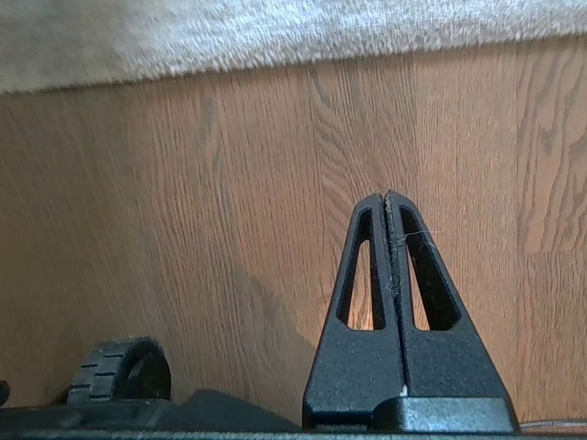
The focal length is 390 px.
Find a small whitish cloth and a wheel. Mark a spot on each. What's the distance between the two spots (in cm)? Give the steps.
Small whitish cloth: pixel (40, 44), depth: about 46.8 cm
Wheel: pixel (123, 370), depth: about 47.2 cm
Gap across the image: about 40.3 cm
Depth gap = 47.2 - 46.8 = 0.4 cm
Straight-line distance = sqrt(gap across the image^2 + depth gap^2) = sqrt(40.3^2 + 0.4^2) = 40.3 cm
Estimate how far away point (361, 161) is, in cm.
50.0
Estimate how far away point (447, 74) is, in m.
0.475
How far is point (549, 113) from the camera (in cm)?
48.1
